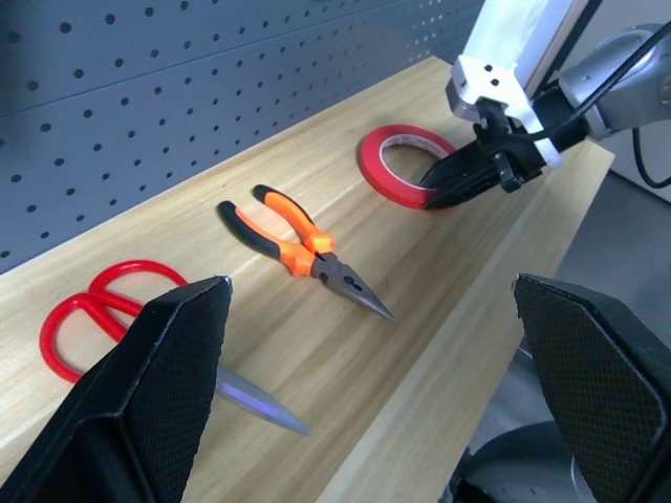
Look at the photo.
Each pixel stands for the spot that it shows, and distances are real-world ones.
Euclidean distance the point at <394, 381> to the point at <453, 101>: 8.7 inches
true distance the point at <366, 478> to the point at <223, 52>: 11.6 inches
camera depth of the point at <560, 309>: 3.3 inches
